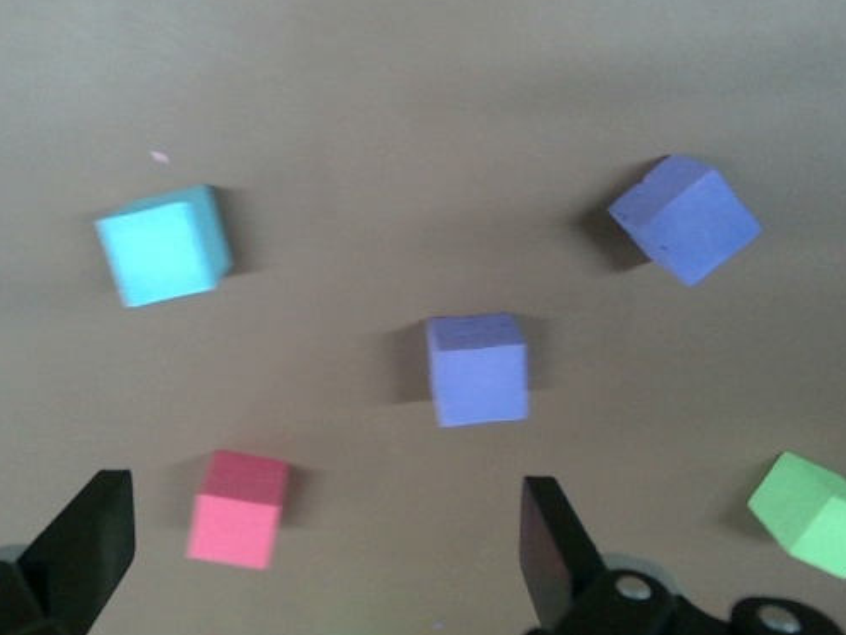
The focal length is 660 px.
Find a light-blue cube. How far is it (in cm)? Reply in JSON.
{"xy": [165, 247], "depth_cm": 42.7}
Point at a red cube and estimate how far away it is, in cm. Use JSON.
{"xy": [239, 509], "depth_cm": 49.2}
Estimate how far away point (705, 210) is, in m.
0.428
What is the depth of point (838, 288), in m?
0.512
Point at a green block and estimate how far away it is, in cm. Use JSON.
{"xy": [821, 516], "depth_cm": 50.3}
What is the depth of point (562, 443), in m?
0.548
